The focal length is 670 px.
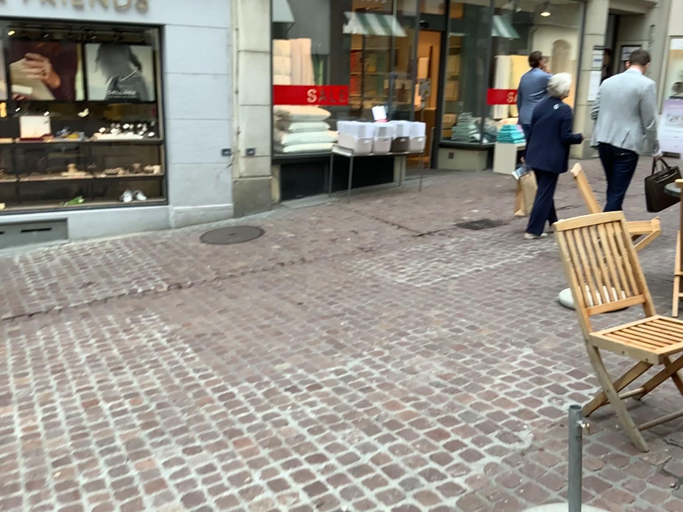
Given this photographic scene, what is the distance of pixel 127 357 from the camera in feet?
13.8

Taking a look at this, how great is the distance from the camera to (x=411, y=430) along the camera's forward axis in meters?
3.04

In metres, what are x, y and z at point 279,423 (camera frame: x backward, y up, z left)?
(-3.20, -0.80, 0.29)

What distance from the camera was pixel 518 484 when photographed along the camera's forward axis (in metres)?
2.57

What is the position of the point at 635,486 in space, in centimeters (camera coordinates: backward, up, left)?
(-248, -85, -109)

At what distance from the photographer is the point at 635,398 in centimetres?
308

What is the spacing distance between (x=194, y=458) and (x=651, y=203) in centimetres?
329

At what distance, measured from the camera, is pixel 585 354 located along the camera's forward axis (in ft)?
12.4

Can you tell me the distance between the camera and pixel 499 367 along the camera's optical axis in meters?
3.66

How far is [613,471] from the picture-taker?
259cm

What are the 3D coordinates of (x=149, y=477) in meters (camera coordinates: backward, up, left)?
(-2.80, -0.92, 0.79)

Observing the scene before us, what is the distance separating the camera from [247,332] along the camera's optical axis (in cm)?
452

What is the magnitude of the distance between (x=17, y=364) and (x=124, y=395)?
3.35 feet

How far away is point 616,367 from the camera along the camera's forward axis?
3.53 meters

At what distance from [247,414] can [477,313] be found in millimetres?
1903
